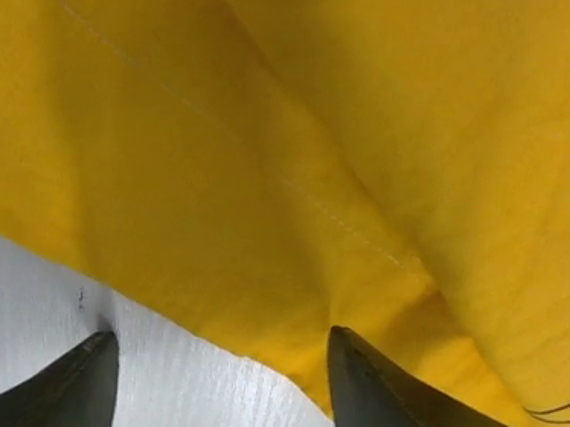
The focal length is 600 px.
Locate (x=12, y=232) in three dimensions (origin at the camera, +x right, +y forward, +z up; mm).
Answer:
(-56, 117, -4)

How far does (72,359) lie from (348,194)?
67 millimetres

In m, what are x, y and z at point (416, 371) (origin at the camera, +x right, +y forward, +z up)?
(0.037, 0.169, -0.045)

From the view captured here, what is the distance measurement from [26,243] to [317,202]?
0.062m

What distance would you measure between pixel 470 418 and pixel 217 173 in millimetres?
64

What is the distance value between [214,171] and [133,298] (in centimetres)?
3.7

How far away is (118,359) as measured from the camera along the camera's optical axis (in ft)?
0.459

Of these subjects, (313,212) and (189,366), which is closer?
(313,212)

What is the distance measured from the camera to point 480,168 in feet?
0.420

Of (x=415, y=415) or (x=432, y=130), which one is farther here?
(x=432, y=130)

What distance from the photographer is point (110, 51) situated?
102mm

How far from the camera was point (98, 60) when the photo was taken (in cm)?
10.2

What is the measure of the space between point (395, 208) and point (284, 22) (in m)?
0.048

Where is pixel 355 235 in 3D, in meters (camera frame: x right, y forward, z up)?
(0.016, 0.137, -0.005)

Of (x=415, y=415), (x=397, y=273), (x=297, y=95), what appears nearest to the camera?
(x=415, y=415)

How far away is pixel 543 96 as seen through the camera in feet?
0.401

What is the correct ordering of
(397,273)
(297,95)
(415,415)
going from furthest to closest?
(397,273) > (297,95) > (415,415)

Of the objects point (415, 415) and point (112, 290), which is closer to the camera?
point (415, 415)

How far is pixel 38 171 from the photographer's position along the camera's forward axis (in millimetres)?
111

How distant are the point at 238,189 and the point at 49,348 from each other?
0.205ft

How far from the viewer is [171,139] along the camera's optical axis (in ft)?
0.373

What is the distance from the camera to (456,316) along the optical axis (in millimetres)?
152

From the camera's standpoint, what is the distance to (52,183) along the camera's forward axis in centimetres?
11.3
